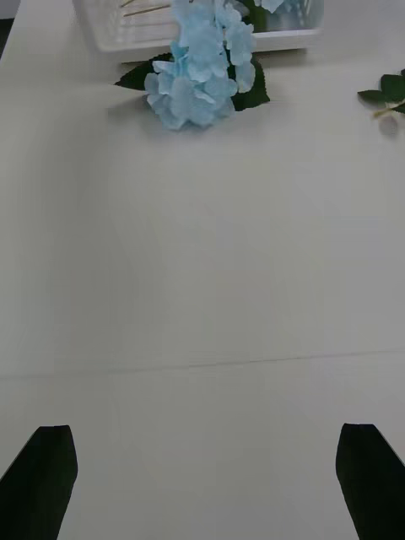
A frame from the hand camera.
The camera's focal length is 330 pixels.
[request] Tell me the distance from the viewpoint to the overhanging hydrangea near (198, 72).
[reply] approx. 0.401 m
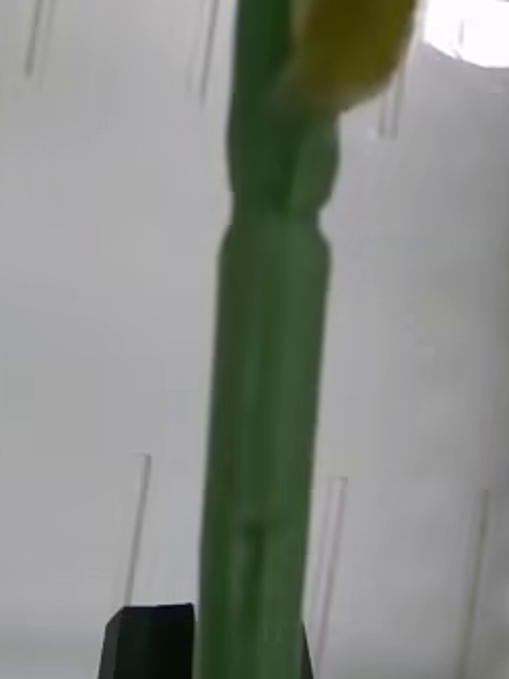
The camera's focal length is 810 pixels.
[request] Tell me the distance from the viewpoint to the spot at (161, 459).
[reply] approx. 0.244 m
